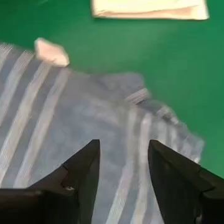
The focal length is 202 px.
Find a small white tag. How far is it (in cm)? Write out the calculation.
Pixel: (51, 52)
Opposite edges: (34, 45), (69, 60)
Size in pixels = √((69 - 34)² + (60 - 45)²) = 38 px
Physical size ≈ 4.9 cm
Depth = focal length × physical size / size in pixels = 202 × 4.9 / 38 = 26.0 cm
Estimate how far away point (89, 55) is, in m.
0.274
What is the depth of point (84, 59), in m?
0.272
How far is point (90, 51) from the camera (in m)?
0.276
